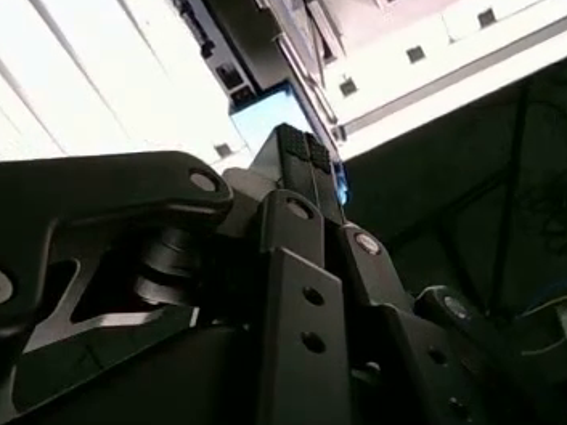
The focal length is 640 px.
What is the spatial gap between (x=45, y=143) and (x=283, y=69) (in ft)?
0.747

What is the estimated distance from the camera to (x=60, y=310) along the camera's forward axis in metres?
0.094

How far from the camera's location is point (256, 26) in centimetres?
17.8

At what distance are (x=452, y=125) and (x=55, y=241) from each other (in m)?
1.256

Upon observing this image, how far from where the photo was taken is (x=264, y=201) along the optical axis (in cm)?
12.3

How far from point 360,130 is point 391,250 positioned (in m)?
1.085

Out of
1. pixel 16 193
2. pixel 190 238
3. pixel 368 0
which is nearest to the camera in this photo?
pixel 16 193

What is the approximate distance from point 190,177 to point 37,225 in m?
0.035

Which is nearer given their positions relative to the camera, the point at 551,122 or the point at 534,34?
the point at 534,34

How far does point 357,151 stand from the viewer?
373 mm

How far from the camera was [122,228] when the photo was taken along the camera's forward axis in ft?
0.324

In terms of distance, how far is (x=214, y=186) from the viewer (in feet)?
0.381

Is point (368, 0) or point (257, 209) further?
point (368, 0)

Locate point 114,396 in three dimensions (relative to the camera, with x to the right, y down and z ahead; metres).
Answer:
(-0.019, 0.021, 0.072)

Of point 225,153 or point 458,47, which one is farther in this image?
point 225,153

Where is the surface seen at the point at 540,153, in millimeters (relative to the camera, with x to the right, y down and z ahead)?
(526, -122, 1326)

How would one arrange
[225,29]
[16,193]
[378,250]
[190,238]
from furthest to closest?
[225,29] → [378,250] → [190,238] → [16,193]

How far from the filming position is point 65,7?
324mm

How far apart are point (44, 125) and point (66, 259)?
293mm

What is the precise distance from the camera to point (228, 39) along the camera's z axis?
0.180 meters

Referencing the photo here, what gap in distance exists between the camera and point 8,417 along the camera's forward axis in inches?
2.76

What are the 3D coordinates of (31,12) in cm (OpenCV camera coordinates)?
(-13.2, -10.5, 32.5)

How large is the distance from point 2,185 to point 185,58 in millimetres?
269
